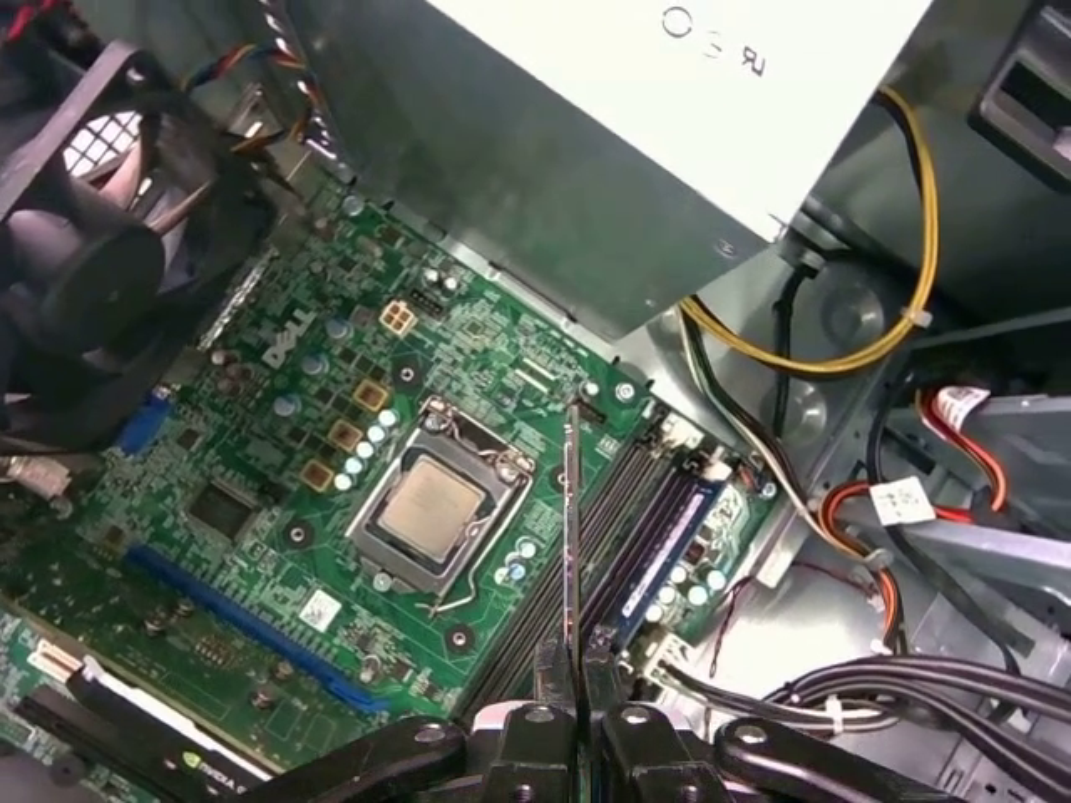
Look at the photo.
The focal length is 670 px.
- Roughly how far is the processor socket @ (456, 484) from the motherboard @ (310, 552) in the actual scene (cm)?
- 6.3 cm
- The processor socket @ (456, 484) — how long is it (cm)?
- 6.7 cm
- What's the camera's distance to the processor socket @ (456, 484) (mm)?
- 257 mm
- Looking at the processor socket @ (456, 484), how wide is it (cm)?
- 4.7 cm
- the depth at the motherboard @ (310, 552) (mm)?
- 256 mm
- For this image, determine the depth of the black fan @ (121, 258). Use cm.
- 15.5 cm
